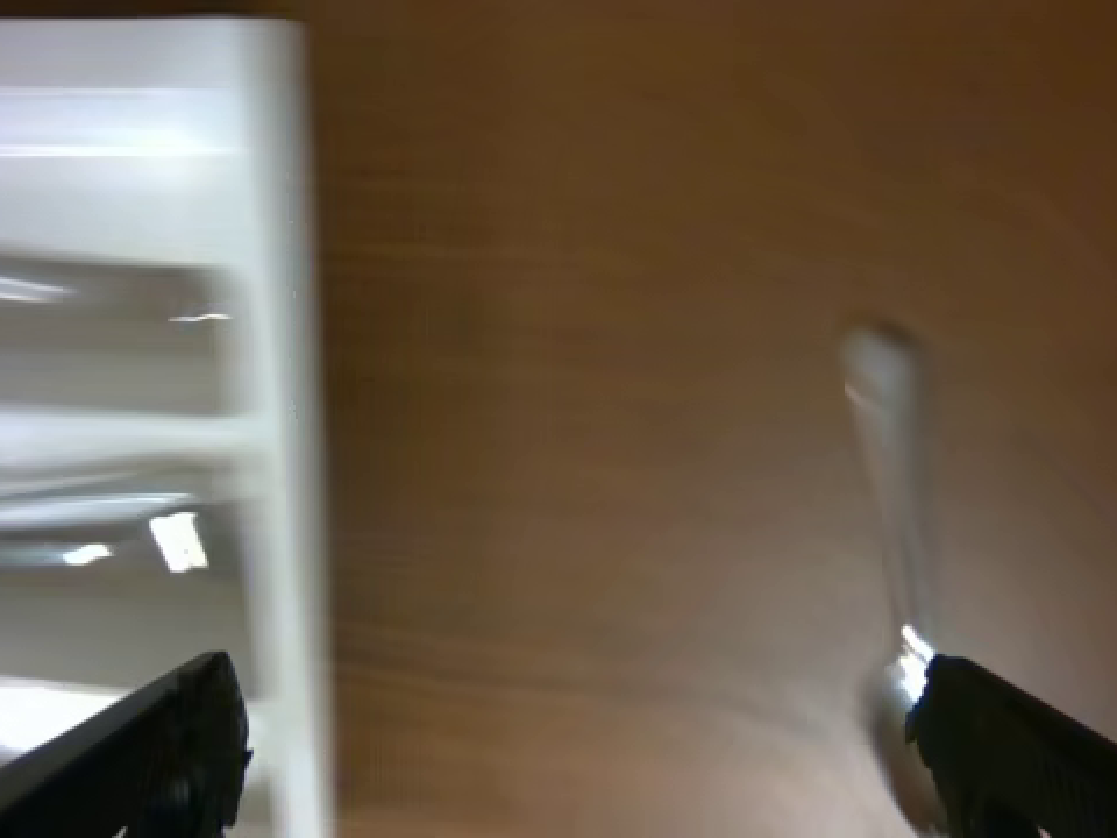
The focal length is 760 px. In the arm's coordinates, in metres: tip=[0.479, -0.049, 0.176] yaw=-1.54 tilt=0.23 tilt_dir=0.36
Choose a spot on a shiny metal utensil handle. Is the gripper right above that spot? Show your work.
Shiny metal utensil handle: at (880, 361)
Going straight down, the gripper lands at: (619, 405)
Error right in the image ≈ 0.092 m
Error up in the image ≈ 0.017 m
Image right, in the arm's axes = (cos(yaw), sin(yaw)) = (cos(-1.54), sin(-1.54)) = (0.031, -1.000)
Image up, in the arm's axes = (-sin(yaw), cos(yaw)) = (1.000, 0.031)
Move = error right · image right + error up · image up = 0.092 · (0.031, -1.000) + 0.017 · (1.000, 0.031) = (0.020, -0.091) m
New position = tip + move = (0.479, -0.049) + (0.020, -0.091) = (0.499, -0.140) m
Length of the move = √(0.020² + (-0.091)²) = 0.093 m
Lined up (within 0.02 m)? 0.093 ≥ 0.02, so no
